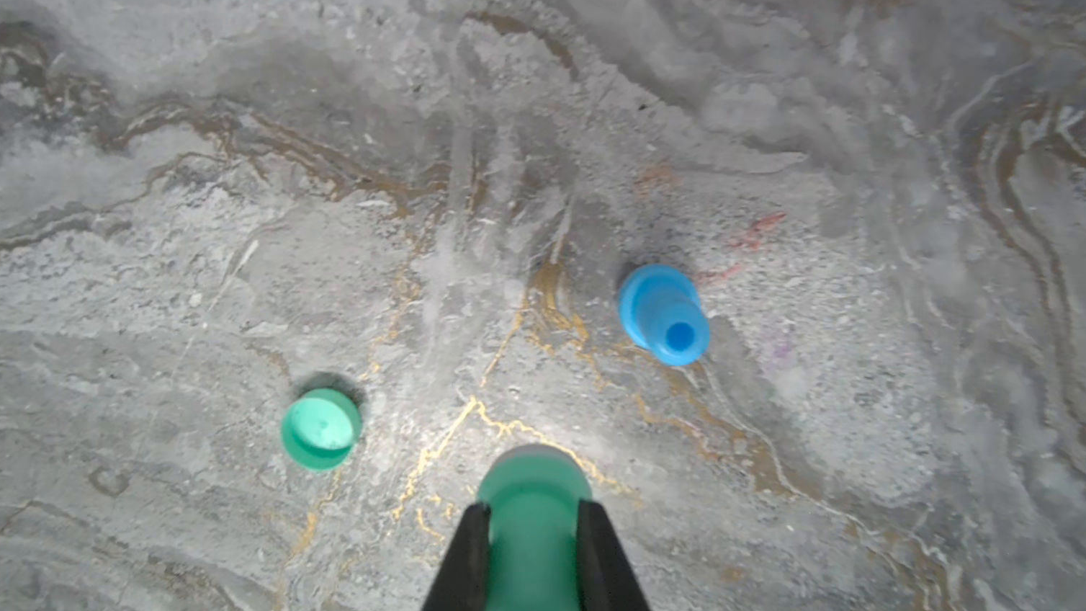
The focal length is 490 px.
**The green cap — how wide is it in reality?**
Looks like 26 millimetres.

**Which is the more distant of the green stamp and the marble table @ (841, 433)?**
The marble table, by depth.

**Quick check: how far is the marble table from the green cap @ (319, 429)?**
About 190 millimetres, straight-line.

